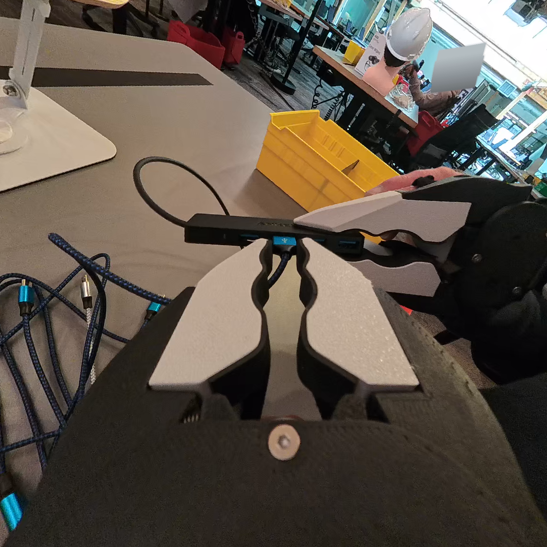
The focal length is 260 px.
The spot at pixel (184, 119) is at a depth of 0.488 m.
Seen from the camera, the spot at pixel (408, 161) lies at a depth of 2.178 m.
Between the spot at pixel (285, 11) and the spot at pixel (214, 302), the nearer to the camera turns out to be the spot at pixel (214, 302).
